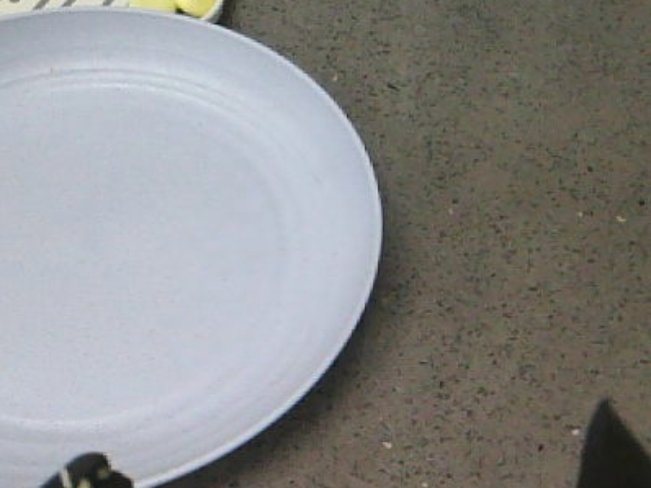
How far is pixel (x=25, y=239) from me, looking through this camera?
(a) 22.6 cm
(b) 32.3 cm
Answer: (b) 32.3 cm
Estimate how far from the lens pixel (x=90, y=90) is.
(a) 36.3 cm
(b) 71.2 cm
Answer: (a) 36.3 cm
Of pixel (x=339, y=470) and pixel (x=480, y=58), which lies nearer to the camera?
(a) pixel (x=339, y=470)
(b) pixel (x=480, y=58)
Answer: (a) pixel (x=339, y=470)
From this vantage point, how far off is pixel (x=223, y=56)?
(a) 17.8 cm
(b) 71.8 cm
(c) 144.2 cm
(d) 35.7 cm
Answer: (d) 35.7 cm
whether pixel (x=123, y=190) is farther from the viewer than pixel (x=347, y=482)
(a) Yes
(b) No
Answer: (a) Yes
